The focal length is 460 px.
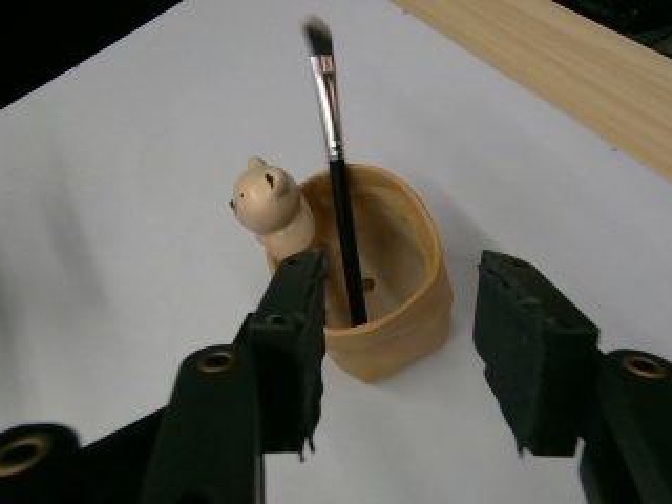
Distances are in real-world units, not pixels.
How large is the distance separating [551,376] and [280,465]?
179mm

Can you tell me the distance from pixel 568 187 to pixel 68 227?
342mm

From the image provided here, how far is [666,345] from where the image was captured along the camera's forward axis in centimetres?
19.7

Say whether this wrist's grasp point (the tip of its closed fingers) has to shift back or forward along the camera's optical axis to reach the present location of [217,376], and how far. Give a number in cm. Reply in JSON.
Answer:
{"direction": "back", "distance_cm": 4.6}

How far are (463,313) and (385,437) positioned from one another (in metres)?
0.072

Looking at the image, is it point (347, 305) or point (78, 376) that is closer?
point (347, 305)

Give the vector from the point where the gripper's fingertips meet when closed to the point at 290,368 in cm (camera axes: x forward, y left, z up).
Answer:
(-3.9, 2.1, -1.2)

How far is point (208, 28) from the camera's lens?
1.404 feet

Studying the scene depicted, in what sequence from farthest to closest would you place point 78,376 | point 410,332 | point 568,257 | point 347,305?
point 78,376, point 568,257, point 347,305, point 410,332

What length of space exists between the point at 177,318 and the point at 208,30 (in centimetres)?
28.8

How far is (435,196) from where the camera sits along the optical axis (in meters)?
0.270

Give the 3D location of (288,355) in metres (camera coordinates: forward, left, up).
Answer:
(0.073, 0.007, -0.016)

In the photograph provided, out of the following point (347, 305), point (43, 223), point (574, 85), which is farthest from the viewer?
point (43, 223)

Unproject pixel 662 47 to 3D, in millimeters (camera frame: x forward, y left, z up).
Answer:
(1323, -985, 618)

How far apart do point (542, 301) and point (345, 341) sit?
0.096 metres

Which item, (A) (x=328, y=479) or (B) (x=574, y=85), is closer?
(A) (x=328, y=479)

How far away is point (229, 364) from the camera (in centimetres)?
6.9

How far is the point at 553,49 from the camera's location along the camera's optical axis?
334 mm

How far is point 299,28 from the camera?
0.391 meters

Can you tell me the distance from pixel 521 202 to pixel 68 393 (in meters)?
0.284

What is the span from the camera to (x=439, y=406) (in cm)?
21.0

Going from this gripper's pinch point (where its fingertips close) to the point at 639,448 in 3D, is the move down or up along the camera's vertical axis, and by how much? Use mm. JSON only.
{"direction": "down", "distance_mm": 17}

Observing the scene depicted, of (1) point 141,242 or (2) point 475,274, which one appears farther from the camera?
(1) point 141,242

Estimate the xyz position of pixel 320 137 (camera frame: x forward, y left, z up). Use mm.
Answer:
(320, 11, 80)

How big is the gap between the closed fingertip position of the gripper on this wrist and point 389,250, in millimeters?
125

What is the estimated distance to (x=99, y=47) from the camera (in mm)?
503

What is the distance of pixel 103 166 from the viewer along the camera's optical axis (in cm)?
36.9
